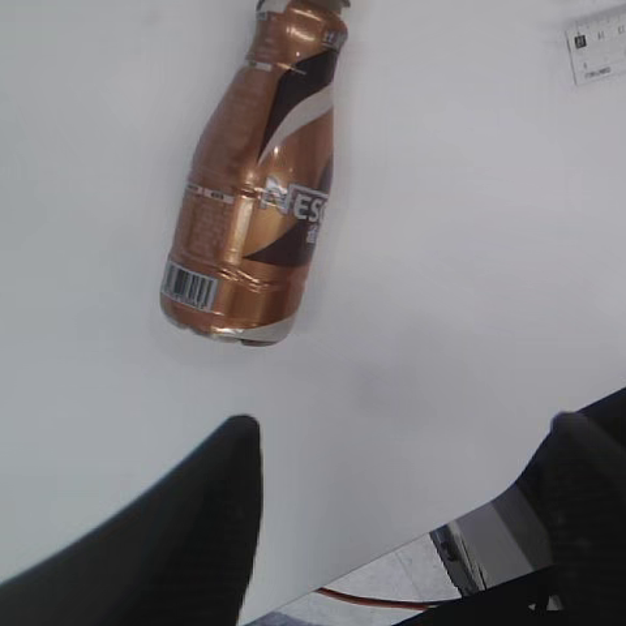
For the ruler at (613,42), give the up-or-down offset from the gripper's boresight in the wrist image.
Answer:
Shift 7.3 cm up to line up.
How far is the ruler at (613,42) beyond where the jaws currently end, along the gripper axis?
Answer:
22.3 cm in the pointing direction.
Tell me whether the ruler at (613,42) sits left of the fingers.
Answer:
No
